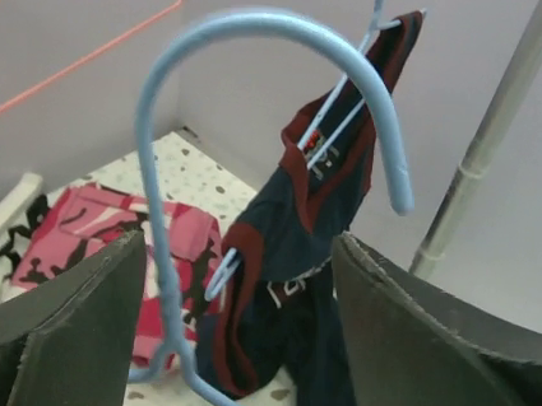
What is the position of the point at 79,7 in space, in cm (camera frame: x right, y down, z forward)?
(-27.4, -28.2, 69.1)

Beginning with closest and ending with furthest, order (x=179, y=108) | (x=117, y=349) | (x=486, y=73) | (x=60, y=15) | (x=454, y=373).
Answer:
1. (x=454, y=373)
2. (x=117, y=349)
3. (x=486, y=73)
4. (x=60, y=15)
5. (x=179, y=108)

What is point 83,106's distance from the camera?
804 mm

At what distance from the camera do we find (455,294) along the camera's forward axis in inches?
29.76

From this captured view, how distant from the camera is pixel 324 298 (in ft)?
2.11

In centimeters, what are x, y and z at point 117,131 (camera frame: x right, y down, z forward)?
(-28.1, -13.1, 90.1)

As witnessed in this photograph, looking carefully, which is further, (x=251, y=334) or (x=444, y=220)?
(x=251, y=334)

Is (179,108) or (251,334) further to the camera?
(179,108)

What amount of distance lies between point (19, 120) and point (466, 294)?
2.314 feet

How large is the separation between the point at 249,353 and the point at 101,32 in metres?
0.52

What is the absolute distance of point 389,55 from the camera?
1.498 ft

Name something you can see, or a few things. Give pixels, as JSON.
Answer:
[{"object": "light-blue hanger", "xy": [268, 29]}]

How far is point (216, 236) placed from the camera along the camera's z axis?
2.498 feet

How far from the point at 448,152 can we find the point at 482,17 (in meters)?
0.17

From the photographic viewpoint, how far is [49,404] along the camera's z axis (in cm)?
7.4

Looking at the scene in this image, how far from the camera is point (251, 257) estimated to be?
0.35 metres

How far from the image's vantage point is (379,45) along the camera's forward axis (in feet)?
1.47

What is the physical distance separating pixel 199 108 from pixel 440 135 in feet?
1.55
